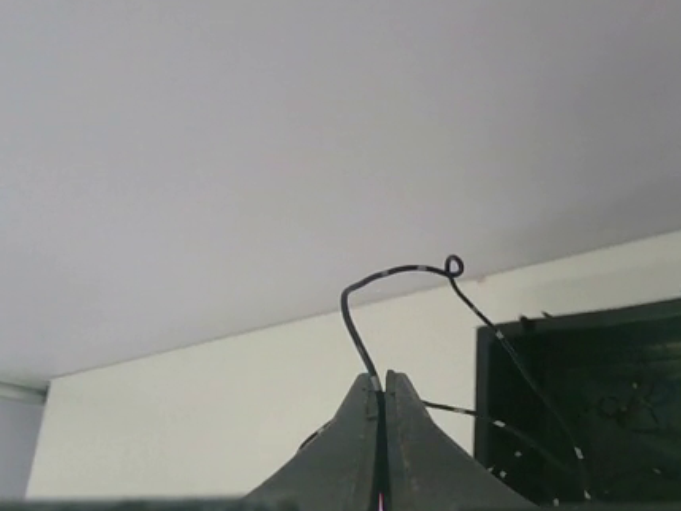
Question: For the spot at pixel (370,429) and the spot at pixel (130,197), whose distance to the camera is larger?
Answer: spot at pixel (130,197)

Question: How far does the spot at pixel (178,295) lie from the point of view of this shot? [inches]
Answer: 21.5

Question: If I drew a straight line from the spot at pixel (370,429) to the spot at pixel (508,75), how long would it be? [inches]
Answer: 8.3

